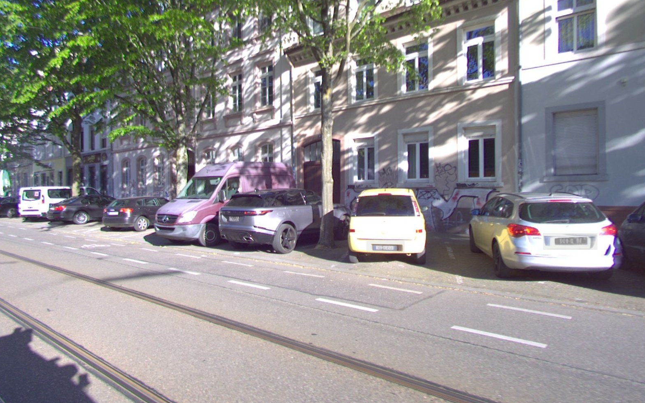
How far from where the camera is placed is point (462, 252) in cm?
999

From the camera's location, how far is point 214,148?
21.7 m

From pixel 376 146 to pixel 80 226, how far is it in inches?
591

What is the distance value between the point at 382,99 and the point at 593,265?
10.1 m

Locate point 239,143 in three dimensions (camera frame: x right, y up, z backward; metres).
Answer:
(-4.19, 2.85, -20.36)

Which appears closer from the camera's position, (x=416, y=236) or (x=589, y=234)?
(x=589, y=234)

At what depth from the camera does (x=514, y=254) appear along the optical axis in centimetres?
701

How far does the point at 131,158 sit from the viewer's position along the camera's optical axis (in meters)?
27.5

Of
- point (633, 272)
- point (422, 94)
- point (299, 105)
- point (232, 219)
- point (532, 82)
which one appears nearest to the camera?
point (633, 272)

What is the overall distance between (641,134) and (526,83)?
3156 millimetres

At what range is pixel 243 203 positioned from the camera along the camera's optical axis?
1056 centimetres

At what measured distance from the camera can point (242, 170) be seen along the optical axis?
1319cm

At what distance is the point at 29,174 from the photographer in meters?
40.8

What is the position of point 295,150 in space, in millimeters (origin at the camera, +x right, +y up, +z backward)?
(-1232, 2210, -17903)

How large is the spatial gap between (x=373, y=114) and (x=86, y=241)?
442 inches

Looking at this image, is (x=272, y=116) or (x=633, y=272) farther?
(x=272, y=116)

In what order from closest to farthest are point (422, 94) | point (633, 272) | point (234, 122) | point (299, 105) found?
point (633, 272) → point (422, 94) → point (299, 105) → point (234, 122)

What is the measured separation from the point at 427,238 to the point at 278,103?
1188cm

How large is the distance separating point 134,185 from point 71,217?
7.36 metres

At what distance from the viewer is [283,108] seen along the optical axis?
18.3 metres

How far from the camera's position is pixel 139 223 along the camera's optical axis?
16444 millimetres

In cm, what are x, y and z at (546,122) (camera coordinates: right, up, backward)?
(644, 224, -1205)

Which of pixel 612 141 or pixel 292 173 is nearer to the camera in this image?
pixel 612 141
